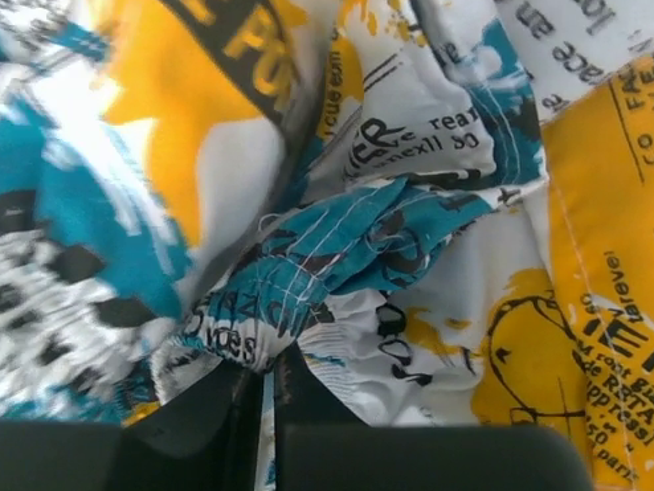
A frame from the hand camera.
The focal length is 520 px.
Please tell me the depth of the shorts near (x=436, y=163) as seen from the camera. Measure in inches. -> It's about 4.9 inches away.
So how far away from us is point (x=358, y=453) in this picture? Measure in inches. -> Looks like 1.3 inches.
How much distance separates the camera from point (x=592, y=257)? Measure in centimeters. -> 13.6 centimeters from the camera.
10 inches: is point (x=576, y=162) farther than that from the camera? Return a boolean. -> false
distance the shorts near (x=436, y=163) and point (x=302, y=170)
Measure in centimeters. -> Somewhere around 3.3 centimeters.
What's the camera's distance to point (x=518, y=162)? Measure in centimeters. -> Approximately 12.1 centimeters.
